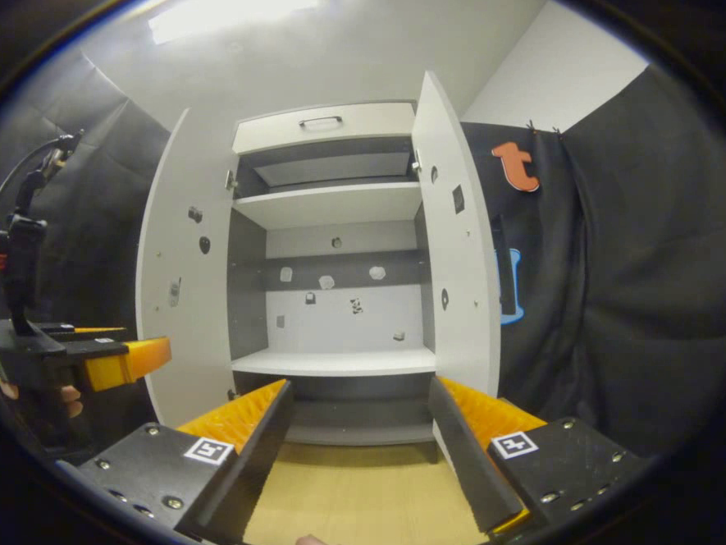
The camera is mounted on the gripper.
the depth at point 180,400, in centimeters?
31.5
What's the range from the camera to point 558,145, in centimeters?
92.1
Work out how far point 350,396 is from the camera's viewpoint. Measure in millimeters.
799
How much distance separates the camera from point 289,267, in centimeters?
85.2
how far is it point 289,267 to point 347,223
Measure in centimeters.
25.1
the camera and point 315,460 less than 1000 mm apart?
Yes.
